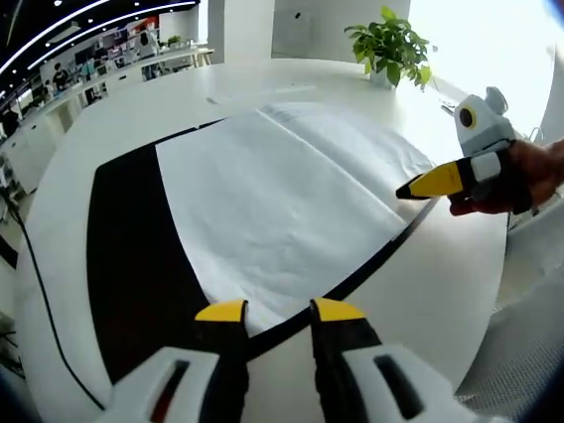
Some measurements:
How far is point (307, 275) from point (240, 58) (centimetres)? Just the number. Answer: 298.0
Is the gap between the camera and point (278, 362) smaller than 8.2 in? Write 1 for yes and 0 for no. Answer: 1
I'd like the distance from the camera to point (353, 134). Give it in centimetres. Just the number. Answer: 29.9
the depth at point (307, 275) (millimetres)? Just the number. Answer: 152
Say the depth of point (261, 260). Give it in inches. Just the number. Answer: 6.3
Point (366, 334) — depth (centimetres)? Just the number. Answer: 6.8
